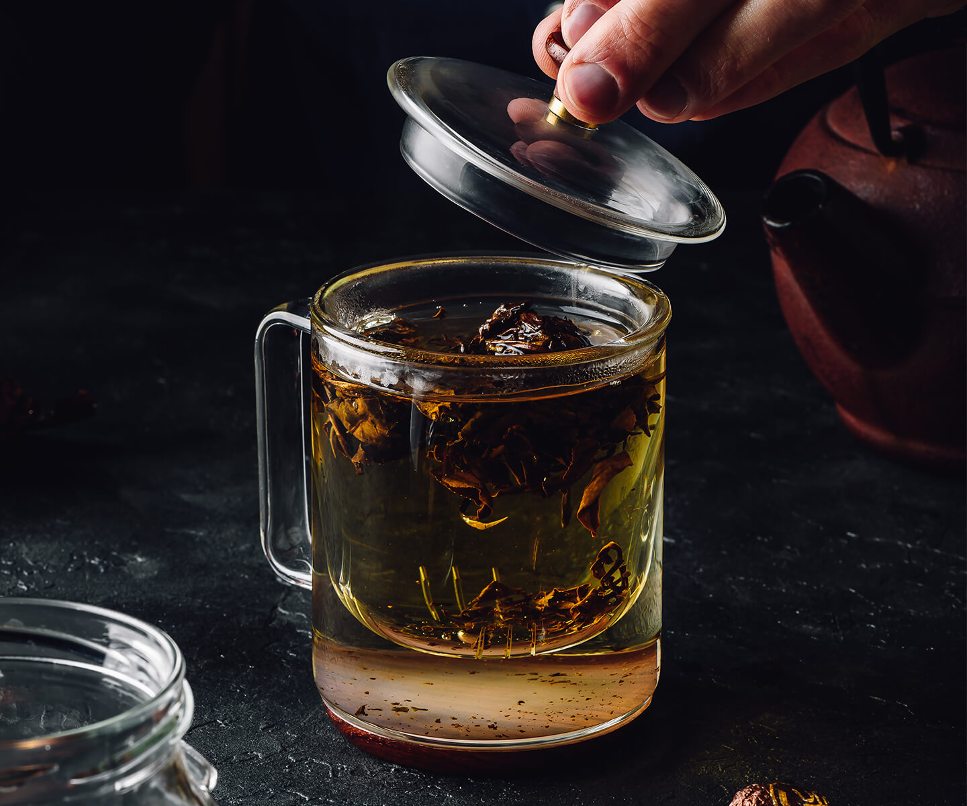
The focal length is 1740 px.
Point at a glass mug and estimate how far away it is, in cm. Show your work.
Location: (468, 503)
Endpoints: (433, 259), (503, 759)
Size in the image = sqrt((503 - 433)^2 + (759 - 259)^2) = 505 px
Physical size: about 12.4 cm
Depth = focal length * physical size / size in the image = 1740 * 12.4 / 505 = 42.7 cm
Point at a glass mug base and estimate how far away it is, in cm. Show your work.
Location: (479, 704)
Endpoints: (325, 704), (650, 698)
Size in the image = sqrt((650 - 325)^2 + (704 - 698)^2) = 325 px
Physical size: about 8.1 cm
Depth = focal length * physical size / size in the image = 1740 * 8.1 / 325 = 43.4 cm
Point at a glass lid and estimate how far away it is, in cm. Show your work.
Location: (546, 166)
Endpoints: (390, 88), (709, 239)
Size in the image = sqrt((709 - 390)^2 + (239 - 88)^2) = 353 px
Physical size: about 8.5 cm
Depth = focal length * physical size / size in the image = 1740 * 8.5 / 353 = 41.9 cm
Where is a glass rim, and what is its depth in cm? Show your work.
Location: (489, 359)
Endpoints: (312, 313), (669, 318)
Size in the image = sqrt((669 - 312)^2 + (318 - 313)^2) = 357 px
Physical size: about 8.5 cm
Depth = focal length * physical size / size in the image = 1740 * 8.5 / 357 = 41.4 cm
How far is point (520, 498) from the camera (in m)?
0.409
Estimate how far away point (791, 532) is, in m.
0.563
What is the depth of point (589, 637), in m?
0.432
